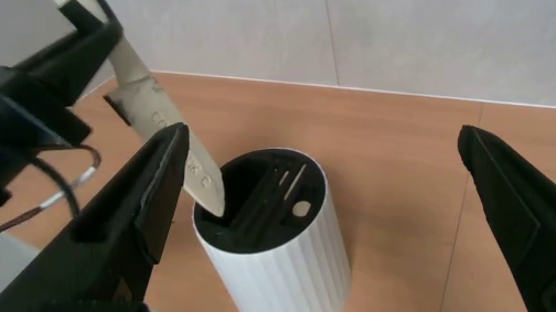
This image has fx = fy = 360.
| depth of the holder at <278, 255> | 34.6 centimeters |
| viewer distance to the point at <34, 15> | 97.4 centimeters |
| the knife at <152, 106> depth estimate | 33.1 centimeters |
